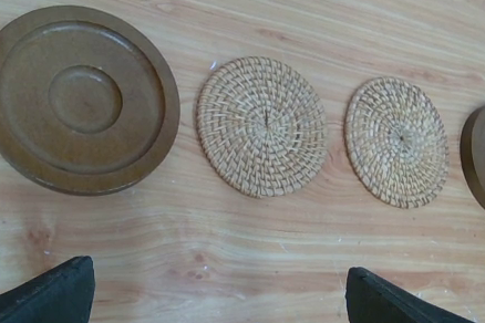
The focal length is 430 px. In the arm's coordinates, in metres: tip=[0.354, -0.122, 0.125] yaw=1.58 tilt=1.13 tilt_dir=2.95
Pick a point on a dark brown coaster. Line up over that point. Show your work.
Dark brown coaster: pixel (79, 99)
Spot straight below the gripper: (144, 288)
Offset right in the image: about -0.047 m
Offset up in the image: about 0.103 m
Image right, in the arm's axes = (cos(yaw), sin(yaw)) = (cos(1.58), sin(1.58)) = (-0.009, 1.000)
Image up, in the arm's axes = (-sin(yaw), cos(yaw)) = (-1.000, -0.009)
Move = offset right * image right + offset up * image up = -0.047 * (-0.009, 1.000) + 0.103 * (-1.000, -0.009) = (-0.103, -0.048) m
Goal = tip + move = (0.354, -0.122) + (-0.103, -0.048) = (0.251, -0.170) m
Length of the move = sqrt((-0.103)^2 + (-0.048)^2) = 0.114 m
Lined up before moving (within 0.02 m)? 0.114 >= 0.02, so no
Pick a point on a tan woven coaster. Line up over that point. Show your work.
Tan woven coaster: pixel (261, 127)
Spot straight below the gripper: (144, 288)
Offset right in the image: about 0.071 m
Offset up in the image: about 0.109 m
Image right, in the arm's axes = (cos(yaw), sin(yaw)) = (cos(1.58), sin(1.58)) = (-0.009, 1.000)
Image up, in the arm's axes = (-sin(yaw), cos(yaw)) = (-1.000, -0.009)
Move = offset right * image right + offset up * image up = 0.071 * (-0.009, 1.000) + 0.109 * (-1.000, -0.009) = (-0.110, 0.070) m
Goal = tip + move = (0.354, -0.122) + (-0.110, 0.070) = (0.244, -0.052) m
Length of the move = sqrt((-0.110)^2 + 0.070^2) = 0.130 m
Lined up before moving (within 0.02 m)? 0.130 >= 0.02, so no
